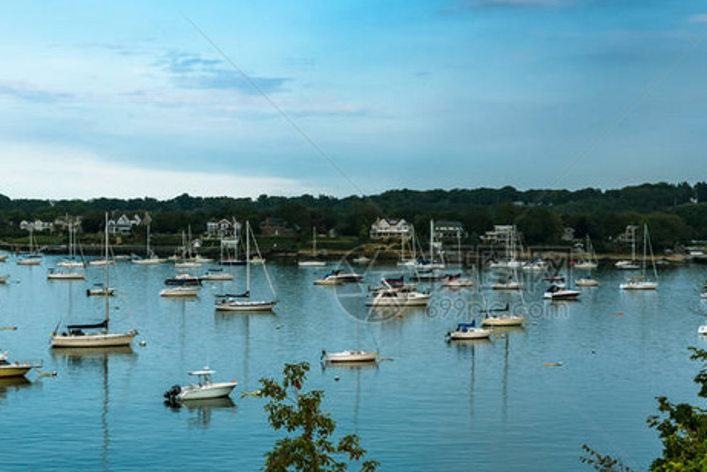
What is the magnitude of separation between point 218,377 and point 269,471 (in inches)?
2355

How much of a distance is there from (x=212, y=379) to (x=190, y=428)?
14034 mm

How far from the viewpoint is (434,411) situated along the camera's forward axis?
58.4 meters

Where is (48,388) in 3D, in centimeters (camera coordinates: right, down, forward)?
(-2090, 1060, 6860)

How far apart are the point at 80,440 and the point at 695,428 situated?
42047 millimetres

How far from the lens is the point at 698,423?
49.4 feet

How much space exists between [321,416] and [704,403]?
166 ft

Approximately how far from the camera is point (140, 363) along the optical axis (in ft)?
260

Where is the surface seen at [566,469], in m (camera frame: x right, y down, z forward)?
(9.94, 10.94, 43.89)

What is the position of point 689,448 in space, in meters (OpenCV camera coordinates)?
(4.30, 2.72, 11.90)

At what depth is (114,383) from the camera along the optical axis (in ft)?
229

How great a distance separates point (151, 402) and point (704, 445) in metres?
55.2

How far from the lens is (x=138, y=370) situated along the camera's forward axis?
250 feet

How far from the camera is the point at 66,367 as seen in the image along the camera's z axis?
255 ft

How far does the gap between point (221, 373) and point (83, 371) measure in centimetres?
1085

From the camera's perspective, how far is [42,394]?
66.3m

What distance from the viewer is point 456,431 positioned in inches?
2070

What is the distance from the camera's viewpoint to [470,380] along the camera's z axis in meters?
69.9
